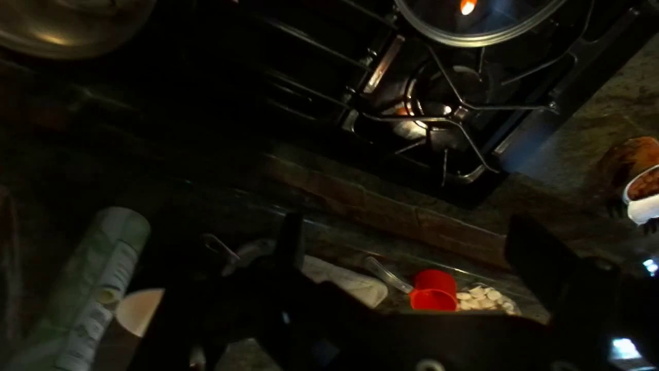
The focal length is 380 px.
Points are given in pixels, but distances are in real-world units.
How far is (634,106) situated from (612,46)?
0.448ft

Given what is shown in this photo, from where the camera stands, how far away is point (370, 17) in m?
0.384

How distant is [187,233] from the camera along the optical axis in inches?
15.69

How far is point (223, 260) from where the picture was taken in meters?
0.416

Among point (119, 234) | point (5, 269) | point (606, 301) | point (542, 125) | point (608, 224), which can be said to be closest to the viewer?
point (606, 301)

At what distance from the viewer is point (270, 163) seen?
52.9 centimetres

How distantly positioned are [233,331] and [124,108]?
435mm

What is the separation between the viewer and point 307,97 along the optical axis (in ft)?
1.482

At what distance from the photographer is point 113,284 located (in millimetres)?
321

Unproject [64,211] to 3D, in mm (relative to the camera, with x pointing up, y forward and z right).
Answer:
(-24, 374, -264)

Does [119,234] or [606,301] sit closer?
[606,301]

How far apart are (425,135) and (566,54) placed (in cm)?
17.9

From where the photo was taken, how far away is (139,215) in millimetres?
377

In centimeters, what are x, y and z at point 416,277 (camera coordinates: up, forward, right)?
(-11.0, 45.8, 10.2)

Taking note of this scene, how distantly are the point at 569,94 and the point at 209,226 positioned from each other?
456 mm

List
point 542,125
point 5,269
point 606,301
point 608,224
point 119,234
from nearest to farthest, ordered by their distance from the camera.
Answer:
point 606,301, point 119,234, point 5,269, point 542,125, point 608,224

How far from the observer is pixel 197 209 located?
0.382 meters

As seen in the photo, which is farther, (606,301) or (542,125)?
(542,125)

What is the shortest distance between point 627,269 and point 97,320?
91.8cm

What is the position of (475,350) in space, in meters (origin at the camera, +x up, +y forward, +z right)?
(-0.036, 0.084, 0.032)

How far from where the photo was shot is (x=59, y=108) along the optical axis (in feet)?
1.414
